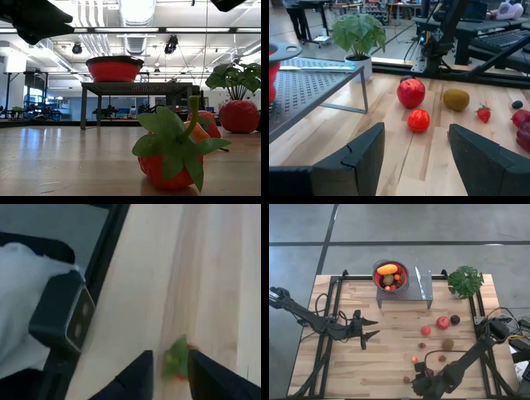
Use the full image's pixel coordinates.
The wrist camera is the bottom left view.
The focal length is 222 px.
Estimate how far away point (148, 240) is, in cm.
24.3
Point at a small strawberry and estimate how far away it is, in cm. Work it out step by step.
Location: (177, 360)
Edge pixels: (171, 378), (186, 334)
Size in pixels = sqrt((186 - 171)**2 + (378 - 334)**2) = 46 px
Actual size ~ 4.4 cm
Distance = focal length * actual size / size in pixels = 222 * 4.4 / 46 = 21.2 cm
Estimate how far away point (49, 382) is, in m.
0.176
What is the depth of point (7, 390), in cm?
17.3
